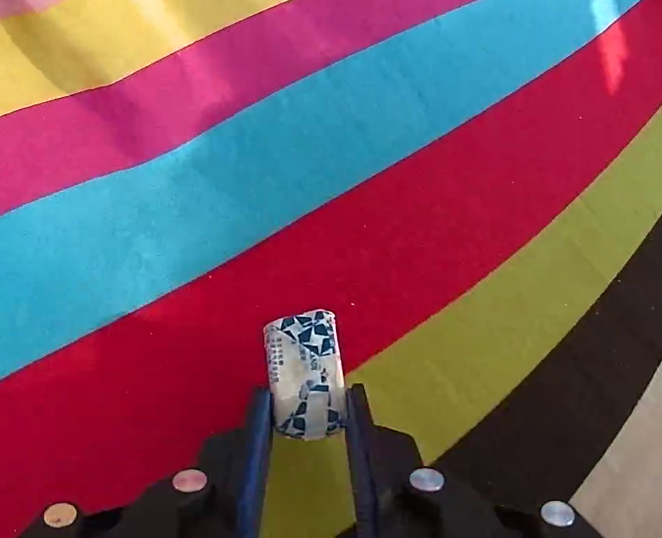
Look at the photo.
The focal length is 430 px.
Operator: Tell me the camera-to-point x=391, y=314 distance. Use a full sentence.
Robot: Point x=391, y=314 sits 6.5 inches from the camera.
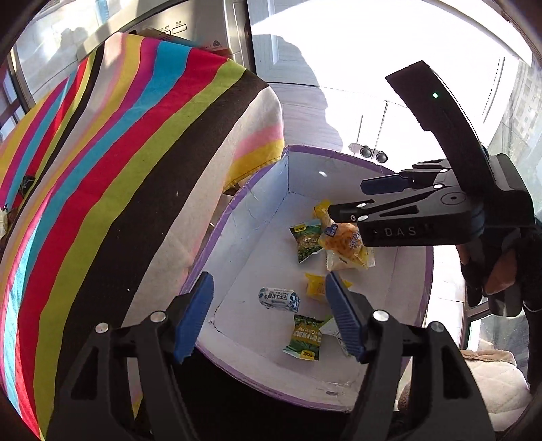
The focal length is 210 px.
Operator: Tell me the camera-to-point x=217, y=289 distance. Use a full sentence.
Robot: Point x=217, y=289 sits 11.0 inches from the camera.
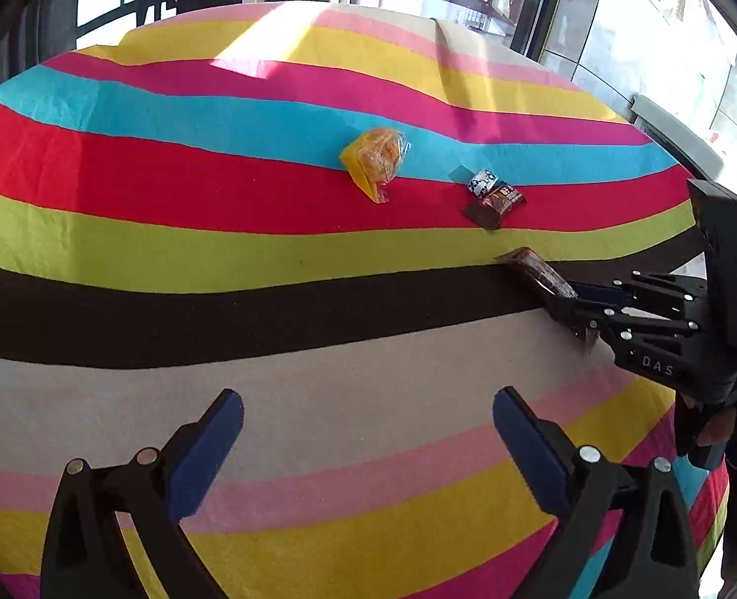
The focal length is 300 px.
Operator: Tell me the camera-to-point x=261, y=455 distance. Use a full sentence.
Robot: Point x=261, y=455 sits 4.5 inches from the camera.
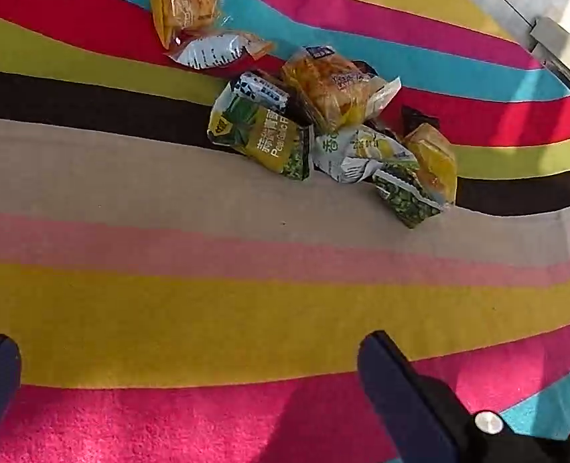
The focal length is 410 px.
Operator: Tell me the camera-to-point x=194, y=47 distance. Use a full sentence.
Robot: Point x=194, y=47 sits 10.3 inches from the camera.
